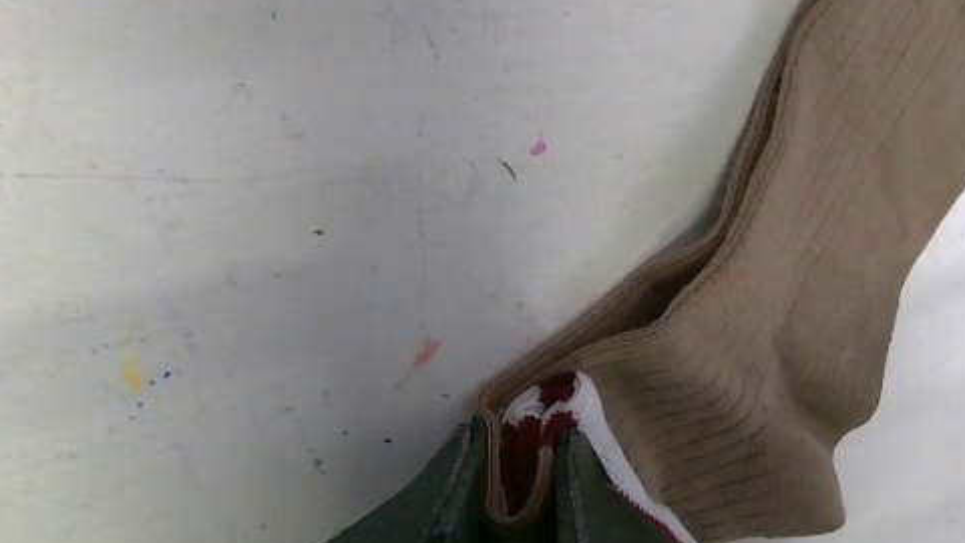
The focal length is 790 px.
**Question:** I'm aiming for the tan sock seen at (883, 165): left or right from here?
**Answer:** right

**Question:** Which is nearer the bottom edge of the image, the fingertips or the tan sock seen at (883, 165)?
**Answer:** the fingertips

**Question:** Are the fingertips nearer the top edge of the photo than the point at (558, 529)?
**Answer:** yes

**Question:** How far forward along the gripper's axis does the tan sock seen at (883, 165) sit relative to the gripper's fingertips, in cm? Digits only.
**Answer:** 7.0

